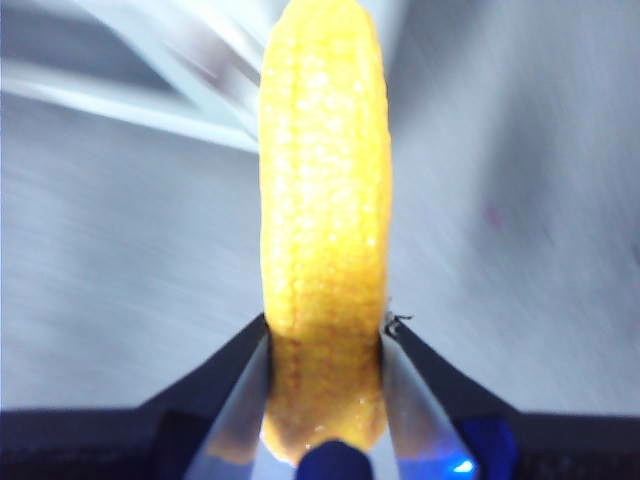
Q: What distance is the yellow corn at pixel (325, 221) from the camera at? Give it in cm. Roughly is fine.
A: 14 cm
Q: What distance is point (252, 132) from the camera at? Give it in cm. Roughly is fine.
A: 31 cm
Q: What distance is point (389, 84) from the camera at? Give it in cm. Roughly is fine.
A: 36 cm
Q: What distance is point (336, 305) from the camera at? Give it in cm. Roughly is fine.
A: 15 cm
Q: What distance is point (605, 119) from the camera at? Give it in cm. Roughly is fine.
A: 32 cm
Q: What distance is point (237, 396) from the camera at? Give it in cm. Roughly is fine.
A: 12 cm
